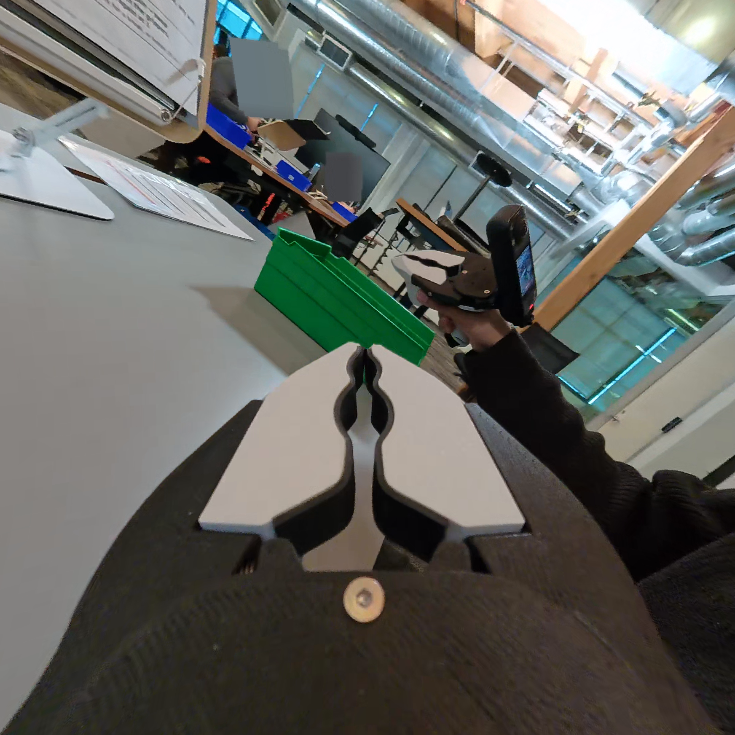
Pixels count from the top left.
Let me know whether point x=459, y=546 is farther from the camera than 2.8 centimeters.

yes

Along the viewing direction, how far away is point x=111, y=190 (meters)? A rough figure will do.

0.49 meters

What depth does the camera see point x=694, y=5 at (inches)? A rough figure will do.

72 inches

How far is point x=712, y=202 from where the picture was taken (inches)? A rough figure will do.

101 inches

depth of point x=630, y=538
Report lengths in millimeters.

371 millimeters

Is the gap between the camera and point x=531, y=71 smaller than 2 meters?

no

